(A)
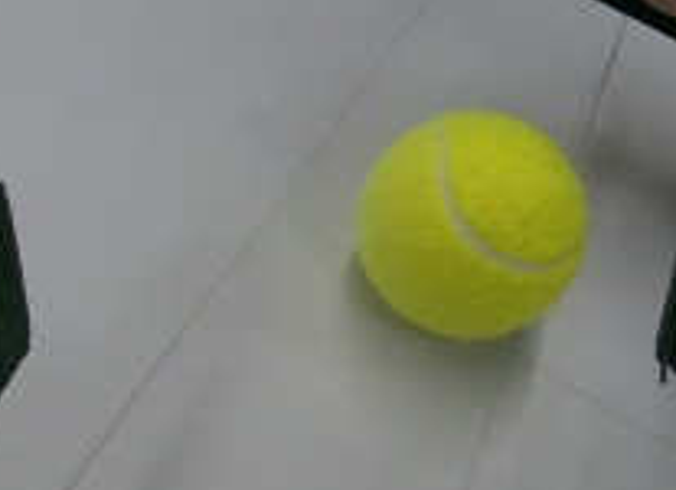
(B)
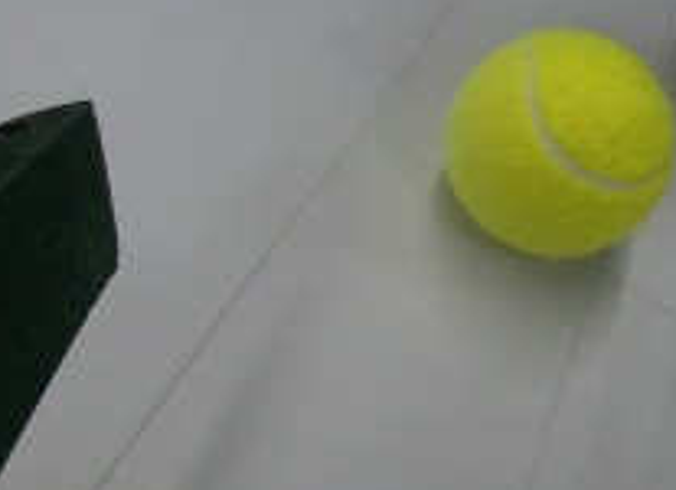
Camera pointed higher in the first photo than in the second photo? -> Yes.
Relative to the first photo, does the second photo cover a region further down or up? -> Down.
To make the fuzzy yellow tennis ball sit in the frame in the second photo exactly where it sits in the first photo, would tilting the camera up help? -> Yes.
